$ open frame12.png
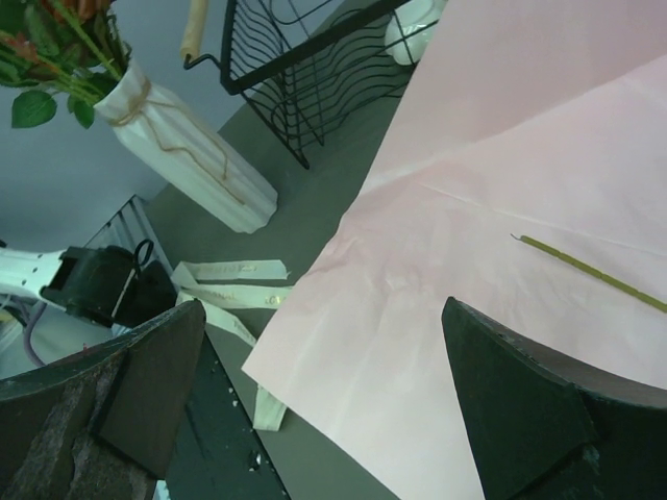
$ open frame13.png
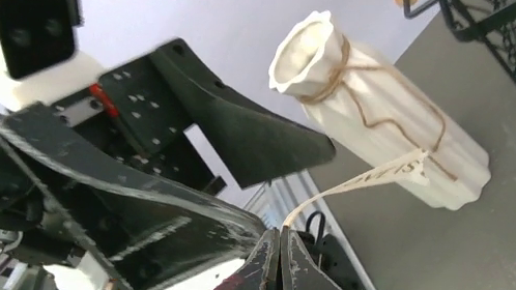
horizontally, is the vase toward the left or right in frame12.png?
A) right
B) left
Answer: B) left
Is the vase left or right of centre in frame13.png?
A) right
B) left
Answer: A) right
